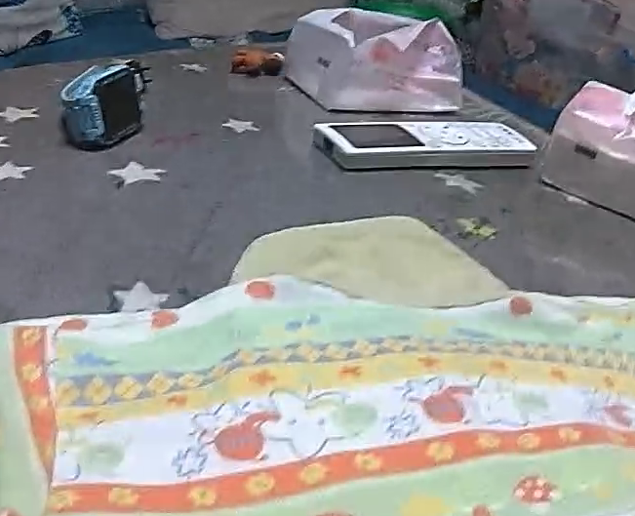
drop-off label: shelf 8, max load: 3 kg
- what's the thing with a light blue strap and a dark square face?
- it looks like a watch.
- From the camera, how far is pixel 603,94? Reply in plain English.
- The depth is 492 millimeters.
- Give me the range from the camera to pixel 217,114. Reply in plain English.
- Approximately 485 millimeters.
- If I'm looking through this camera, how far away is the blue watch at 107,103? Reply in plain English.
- Roughly 409 millimeters.
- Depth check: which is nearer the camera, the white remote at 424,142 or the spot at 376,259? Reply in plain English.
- That's the spot at 376,259.
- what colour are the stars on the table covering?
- the stars are white.
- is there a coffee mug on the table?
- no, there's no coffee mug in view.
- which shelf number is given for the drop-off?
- the drop-off is shelf 8.
